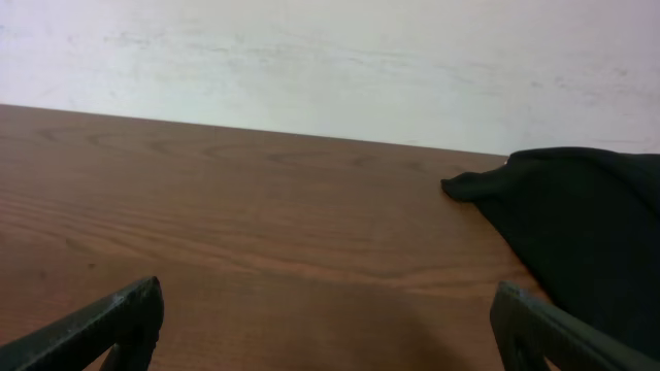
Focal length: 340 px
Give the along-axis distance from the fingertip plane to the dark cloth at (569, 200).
0.251 meters

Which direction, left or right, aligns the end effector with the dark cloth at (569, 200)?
right

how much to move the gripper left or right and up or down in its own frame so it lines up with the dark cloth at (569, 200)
right 0.262 meters and down 0.095 meters

